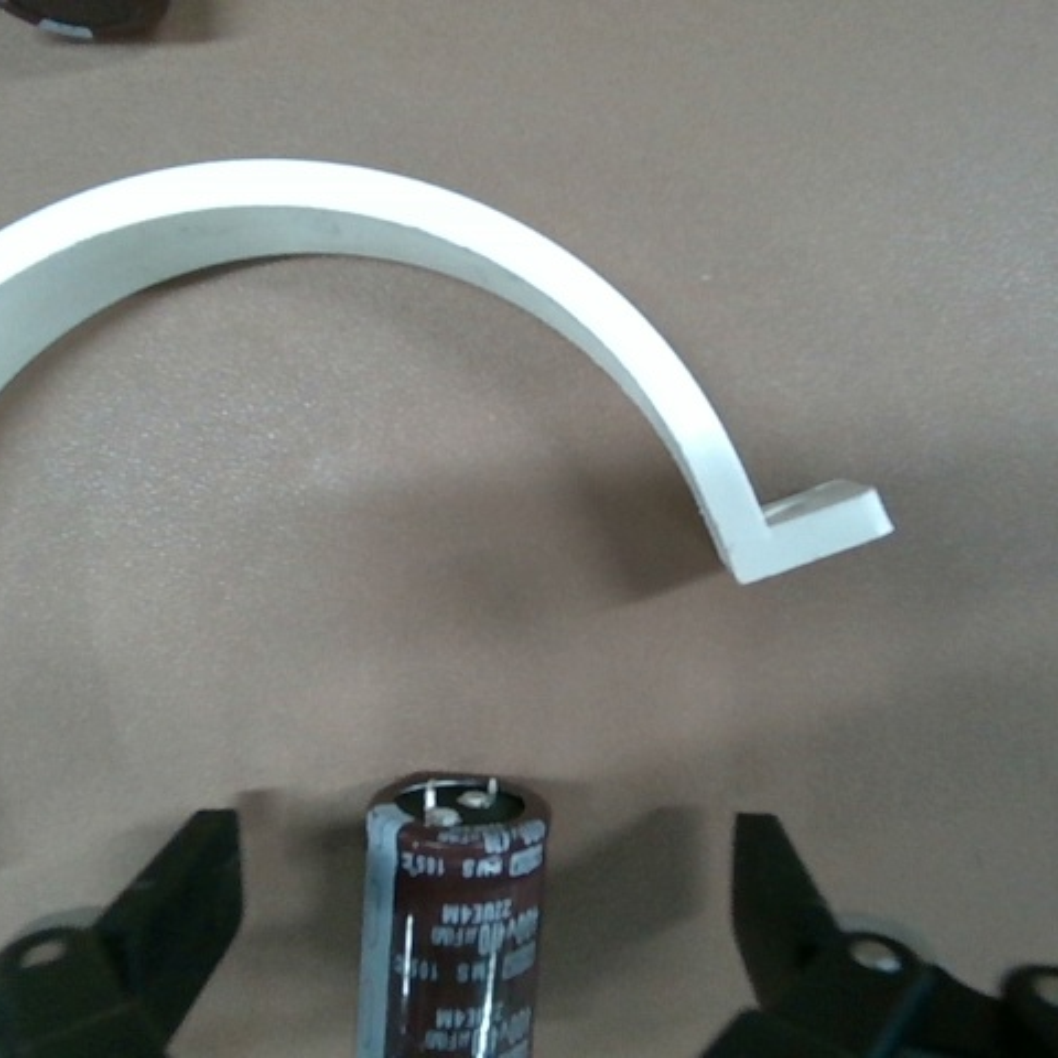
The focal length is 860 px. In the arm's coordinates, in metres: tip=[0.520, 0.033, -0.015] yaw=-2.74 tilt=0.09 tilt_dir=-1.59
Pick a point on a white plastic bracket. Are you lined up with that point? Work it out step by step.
White plastic bracket: at (336, 210)
Spot straight below the gripper: (486, 861)
Error right in the picture: about -0.019 m
Error up in the picture: about 0.112 m
Picture right, in the arm's axes = (cos(yaw), sin(yaw)) = (cos(-2.74), sin(-2.74)) = (-0.920, -0.391)
Picture up, in the arm's axes = (-sin(yaw), cos(yaw)) = (0.391, -0.920)
Move = error right * picture right + error up * picture up = -0.019 * (-0.920, -0.391) + 0.112 * (0.391, -0.920) = (0.061, -0.096) m
New position = tip + move = (0.520, 0.033) + (0.061, -0.096) = (0.581, -0.063) m
Length of the move = sqrt(0.061^2 + (-0.096)^2) = 0.114 m
Lined up (within 0.02 m)? 0.114 >= 0.02, so no
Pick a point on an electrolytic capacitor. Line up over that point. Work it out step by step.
Electrolytic capacitor: at (457, 926)
Spot straight below the gripper: (486, 861)
Error right in the picture: about -0.003 m
Error up in the picture: about 0.004 m
Picture right, in the arm's axes = (cos(yaw), sin(yaw)) = (cos(-2.74), sin(-2.74)) = (-0.920, -0.391)
Picture up, in the arm's axes = (-sin(yaw), cos(yaw)) = (0.391, -0.920)
Move = error right * picture right + error up * picture up = -0.003 * (-0.920, -0.391) + 0.004 * (0.391, -0.920) = (0.004, -0.003) m
New position = tip + move = (0.520, 0.033) + (0.004, -0.003) = (0.524, 0.030) m
Length of the move = sqrt(0.004^2 + (-0.003)^2) = 0.005 m
Lined up already (within 0.02 m)? 0.005 < 0.02, so yes
